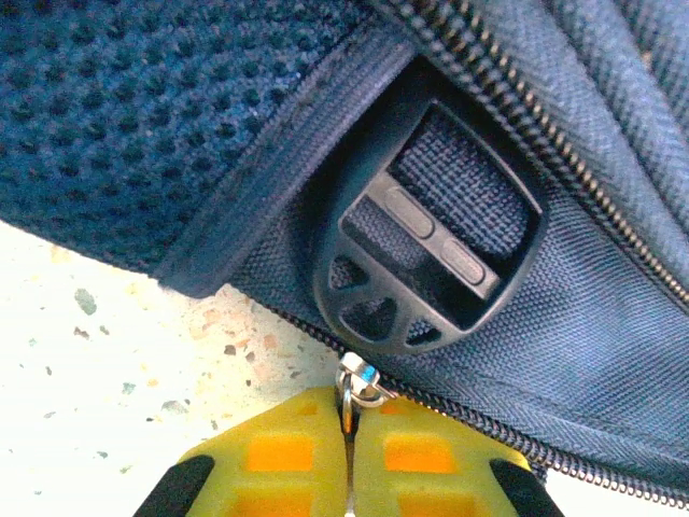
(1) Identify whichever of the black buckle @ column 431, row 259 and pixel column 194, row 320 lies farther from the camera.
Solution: Pixel column 194, row 320
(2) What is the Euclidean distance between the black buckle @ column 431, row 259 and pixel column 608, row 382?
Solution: 1.8 inches
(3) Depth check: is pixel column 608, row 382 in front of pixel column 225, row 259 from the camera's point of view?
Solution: No
